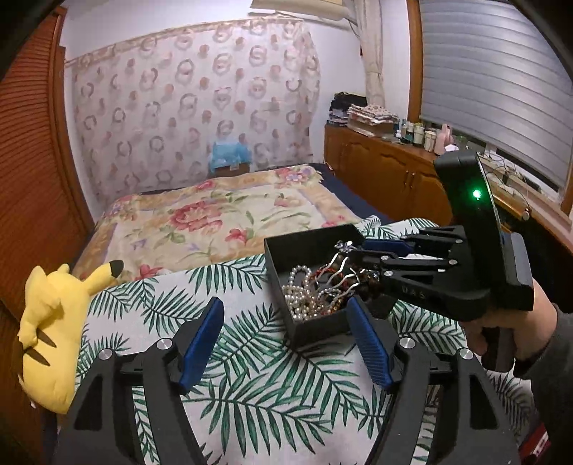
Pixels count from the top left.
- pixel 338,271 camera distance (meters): 0.27
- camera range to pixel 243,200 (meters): 1.11
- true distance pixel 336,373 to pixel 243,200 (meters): 1.02
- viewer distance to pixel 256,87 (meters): 1.58
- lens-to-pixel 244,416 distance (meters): 0.16
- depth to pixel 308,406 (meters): 0.17
